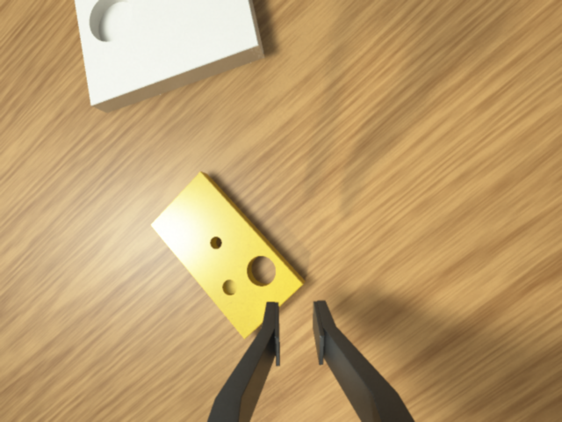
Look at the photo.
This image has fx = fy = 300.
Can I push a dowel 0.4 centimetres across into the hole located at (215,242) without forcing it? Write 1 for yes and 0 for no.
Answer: 1
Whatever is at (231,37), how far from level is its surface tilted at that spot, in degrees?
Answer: 0°.
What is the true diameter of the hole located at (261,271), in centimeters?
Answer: 2.0 centimetres.
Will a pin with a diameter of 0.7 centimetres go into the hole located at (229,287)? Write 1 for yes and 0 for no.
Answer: 1
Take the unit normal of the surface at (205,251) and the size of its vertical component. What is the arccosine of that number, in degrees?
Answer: 0°.
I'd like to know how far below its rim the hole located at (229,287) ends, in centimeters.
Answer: 0.5 centimetres.
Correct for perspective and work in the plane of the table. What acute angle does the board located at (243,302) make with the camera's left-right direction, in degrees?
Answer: 46°.
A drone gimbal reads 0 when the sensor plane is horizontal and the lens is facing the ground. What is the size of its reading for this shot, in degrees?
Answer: 13°.
